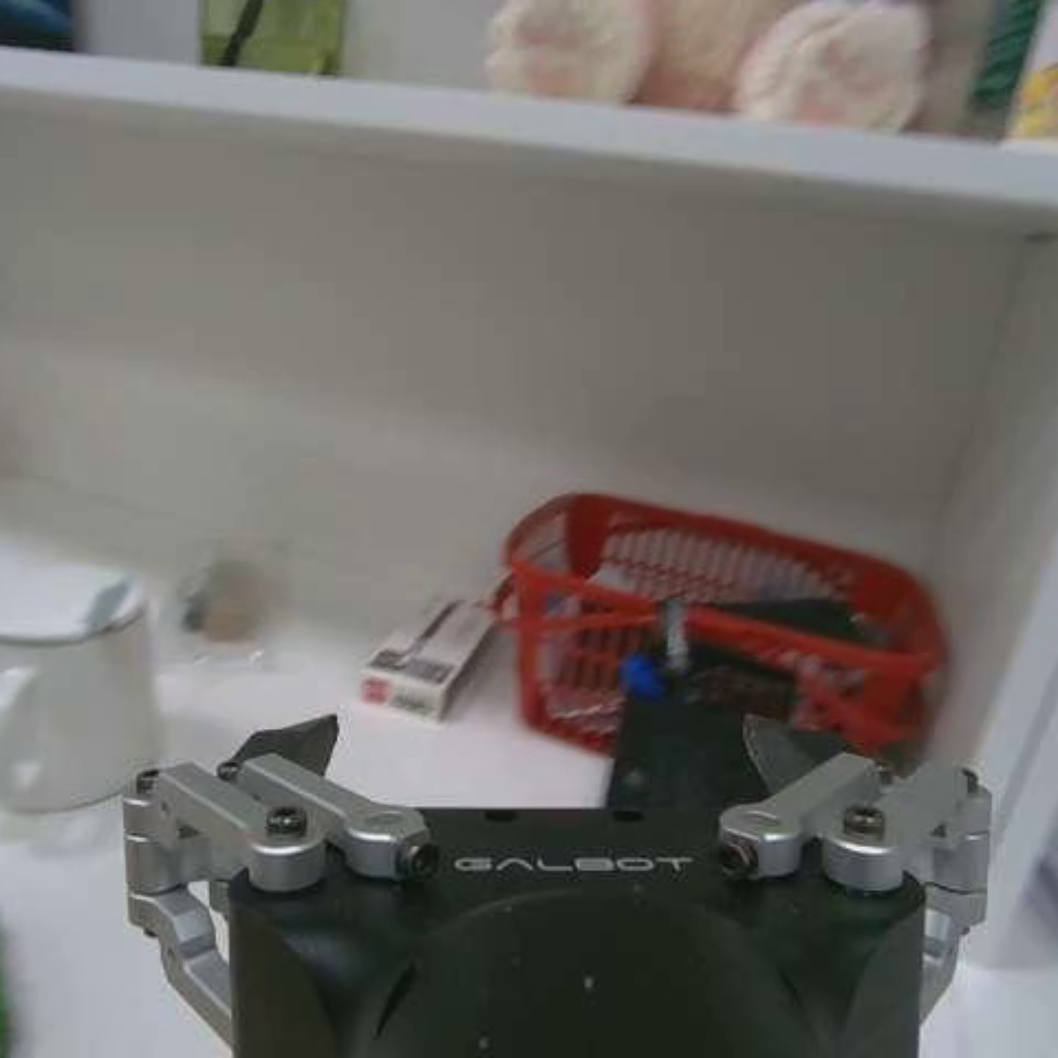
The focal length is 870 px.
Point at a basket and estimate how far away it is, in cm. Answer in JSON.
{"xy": [591, 560], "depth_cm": 63.3}
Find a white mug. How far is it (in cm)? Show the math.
Pixel: (58, 710)
Endpoints: (41, 567), (69, 805)
Size in the image = √((69 − 41)² + (805 − 567)²) = 240 px
True size ≈ 12.0 cm
Depth = focal length × true size / size in the image = 870 × 12.0 / 240 = 43.5 cm
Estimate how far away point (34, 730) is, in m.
0.39
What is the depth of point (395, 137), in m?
0.42
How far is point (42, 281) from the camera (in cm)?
76.8
